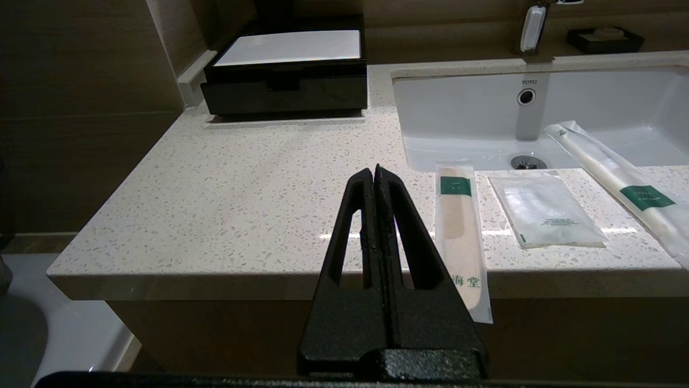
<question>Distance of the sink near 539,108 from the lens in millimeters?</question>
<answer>~624 mm</answer>
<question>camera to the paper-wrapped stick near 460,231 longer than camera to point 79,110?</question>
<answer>no</answer>
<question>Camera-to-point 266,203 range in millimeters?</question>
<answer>~359 mm</answer>
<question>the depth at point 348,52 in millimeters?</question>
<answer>~492 mm</answer>
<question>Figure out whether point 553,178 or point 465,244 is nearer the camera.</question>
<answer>point 465,244</answer>
